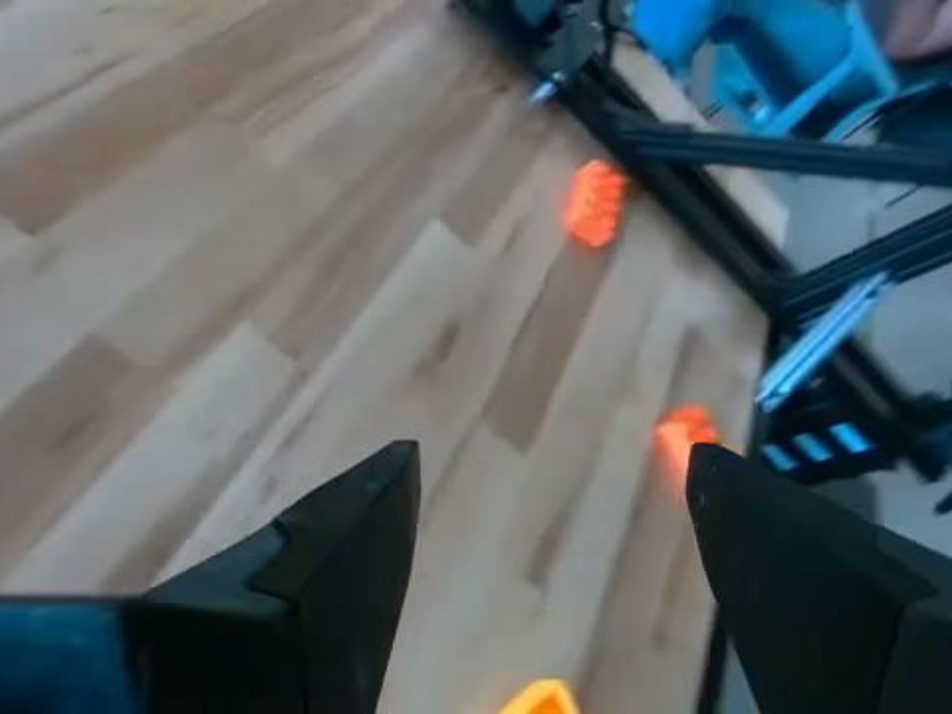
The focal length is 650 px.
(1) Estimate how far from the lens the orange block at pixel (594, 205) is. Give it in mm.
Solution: The orange block at pixel (594, 205) sits about 491 millimetres away.
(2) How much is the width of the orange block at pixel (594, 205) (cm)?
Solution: Around 4.2 centimetres, I'd say.
